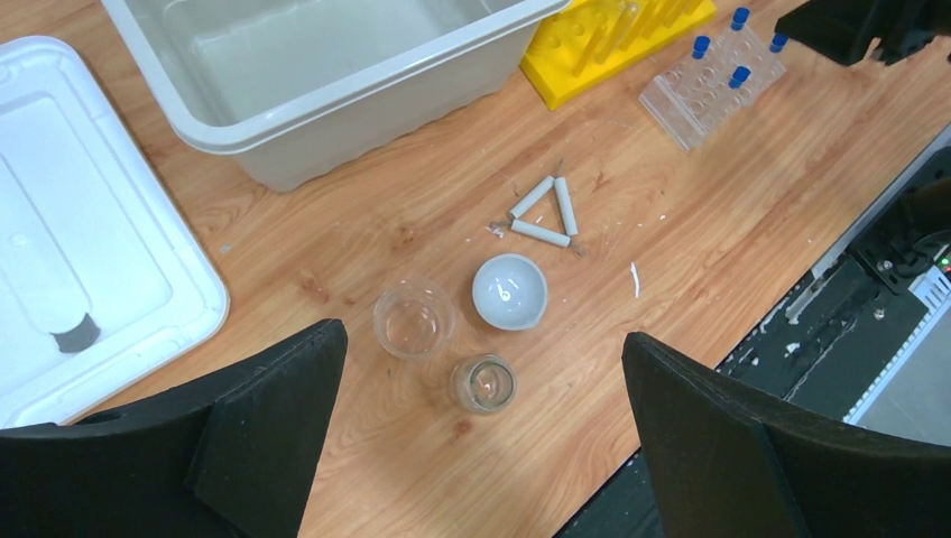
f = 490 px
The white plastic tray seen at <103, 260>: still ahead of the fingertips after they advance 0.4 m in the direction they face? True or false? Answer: False
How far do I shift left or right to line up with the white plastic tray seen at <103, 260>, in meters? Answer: Left 0.305 m
